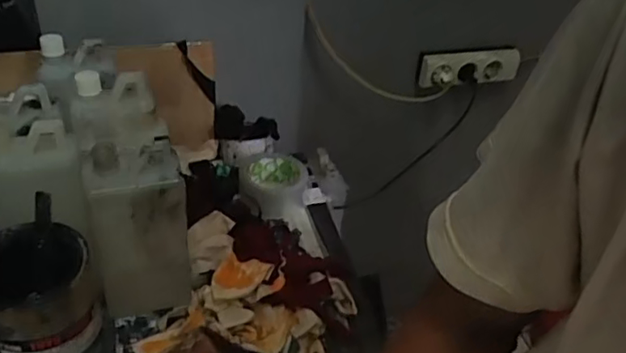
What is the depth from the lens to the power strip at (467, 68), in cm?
111.0
